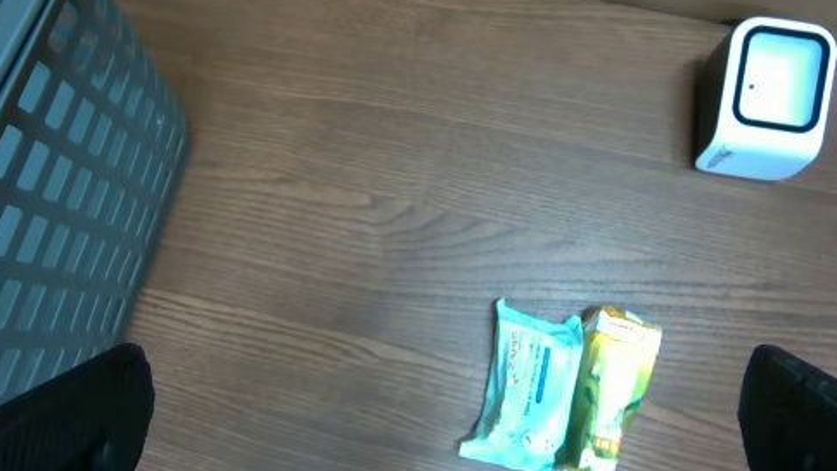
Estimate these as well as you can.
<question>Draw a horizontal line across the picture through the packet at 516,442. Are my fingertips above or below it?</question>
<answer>above</answer>
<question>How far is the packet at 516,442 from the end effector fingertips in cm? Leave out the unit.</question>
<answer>38.0</answer>
